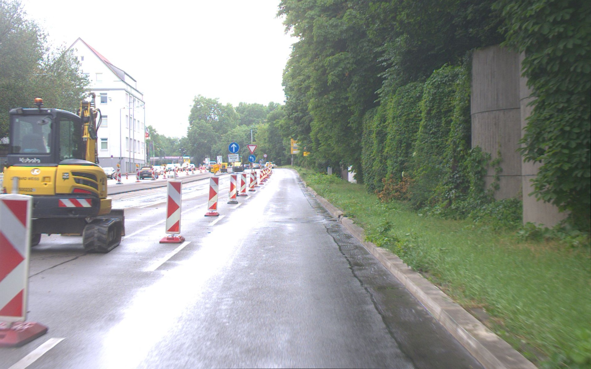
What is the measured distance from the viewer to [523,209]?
22270mm

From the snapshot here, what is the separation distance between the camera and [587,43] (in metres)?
15.9

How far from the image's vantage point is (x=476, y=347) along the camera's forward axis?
855 cm

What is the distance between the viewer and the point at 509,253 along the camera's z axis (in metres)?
14.6

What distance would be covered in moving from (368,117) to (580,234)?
32700 mm

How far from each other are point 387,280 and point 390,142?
2784 centimetres

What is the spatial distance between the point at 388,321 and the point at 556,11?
24.8 ft

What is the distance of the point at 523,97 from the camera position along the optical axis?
78.2ft

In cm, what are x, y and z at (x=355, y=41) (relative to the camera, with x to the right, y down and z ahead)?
(301, -680, 5163)

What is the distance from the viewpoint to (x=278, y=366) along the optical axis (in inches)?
320

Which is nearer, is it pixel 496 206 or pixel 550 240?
pixel 550 240

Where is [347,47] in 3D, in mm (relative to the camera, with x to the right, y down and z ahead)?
(2701, -6574, 52250)

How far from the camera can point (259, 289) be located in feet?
43.1

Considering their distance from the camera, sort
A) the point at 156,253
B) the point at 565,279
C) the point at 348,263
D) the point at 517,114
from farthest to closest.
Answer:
the point at 517,114, the point at 156,253, the point at 348,263, the point at 565,279

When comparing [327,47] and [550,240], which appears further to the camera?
[327,47]

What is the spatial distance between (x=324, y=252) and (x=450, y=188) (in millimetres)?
9056

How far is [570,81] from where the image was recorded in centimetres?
1686

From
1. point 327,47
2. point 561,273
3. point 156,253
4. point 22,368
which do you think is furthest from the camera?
point 327,47

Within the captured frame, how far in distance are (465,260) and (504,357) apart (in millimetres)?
5612

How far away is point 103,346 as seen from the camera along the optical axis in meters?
9.00

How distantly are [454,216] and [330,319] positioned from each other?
14567mm

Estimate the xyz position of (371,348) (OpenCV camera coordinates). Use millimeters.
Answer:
(664, 1415, 8954)

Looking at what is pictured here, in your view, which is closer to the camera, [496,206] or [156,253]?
[156,253]
